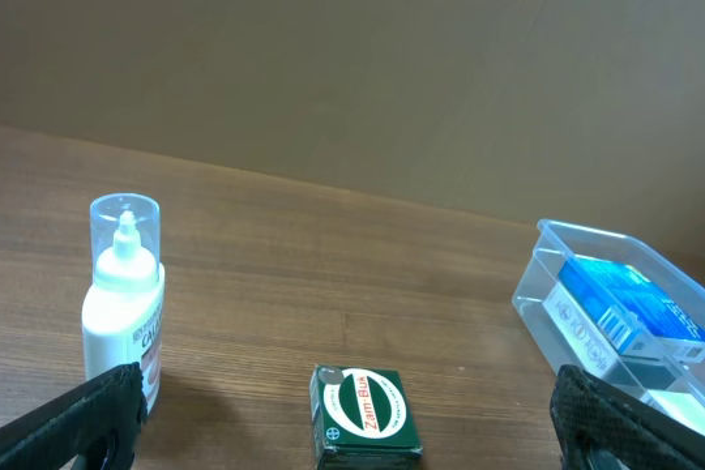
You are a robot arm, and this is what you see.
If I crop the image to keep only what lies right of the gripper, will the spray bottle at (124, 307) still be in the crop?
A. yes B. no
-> B.
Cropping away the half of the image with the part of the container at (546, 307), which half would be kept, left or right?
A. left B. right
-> A.
